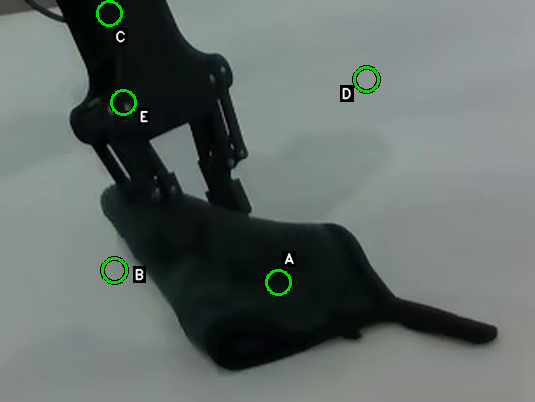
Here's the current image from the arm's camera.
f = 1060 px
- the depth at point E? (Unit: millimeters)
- 444 millimetres.
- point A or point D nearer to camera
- Point A.
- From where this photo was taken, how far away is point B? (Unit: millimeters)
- 505 millimetres.
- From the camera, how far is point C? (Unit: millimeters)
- 440 millimetres.
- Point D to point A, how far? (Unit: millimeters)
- 239 millimetres.
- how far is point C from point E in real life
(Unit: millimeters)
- 38 millimetres.
